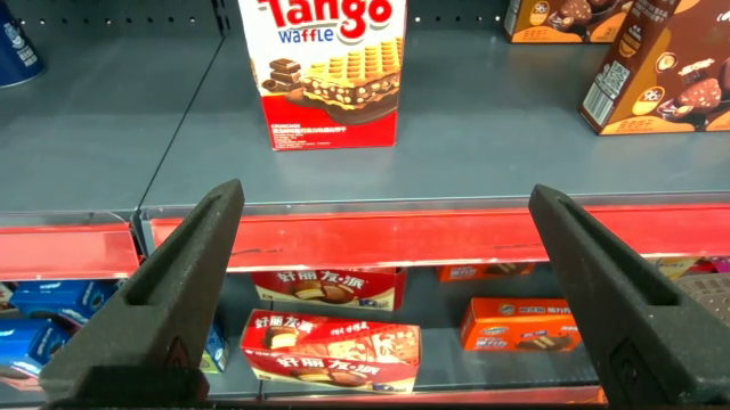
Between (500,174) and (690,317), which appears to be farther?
(500,174)

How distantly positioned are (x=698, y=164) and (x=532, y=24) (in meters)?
0.22

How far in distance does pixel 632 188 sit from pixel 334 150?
0.21 m

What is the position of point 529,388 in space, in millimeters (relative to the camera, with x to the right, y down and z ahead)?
(243, 268, 535)

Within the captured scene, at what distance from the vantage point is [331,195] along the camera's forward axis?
243mm

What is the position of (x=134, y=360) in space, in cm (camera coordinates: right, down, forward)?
(-3.9, 2.7, 6.3)

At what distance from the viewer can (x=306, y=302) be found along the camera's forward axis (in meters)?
0.60

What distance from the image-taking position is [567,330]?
532 mm

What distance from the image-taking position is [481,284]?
63.3 cm

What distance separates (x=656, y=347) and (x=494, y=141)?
0.24 meters

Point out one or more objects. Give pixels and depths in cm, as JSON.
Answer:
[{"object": "wafer box", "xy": [331, 79], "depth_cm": 23.4}]

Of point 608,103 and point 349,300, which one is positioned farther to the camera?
point 349,300

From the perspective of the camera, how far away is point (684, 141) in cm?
29.2

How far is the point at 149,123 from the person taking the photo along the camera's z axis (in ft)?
0.97

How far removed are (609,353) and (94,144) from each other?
33.3 centimetres

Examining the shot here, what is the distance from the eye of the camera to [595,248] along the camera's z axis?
3.53 inches

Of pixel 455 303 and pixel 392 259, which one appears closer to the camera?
pixel 392 259

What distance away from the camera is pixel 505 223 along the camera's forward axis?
9.72 inches
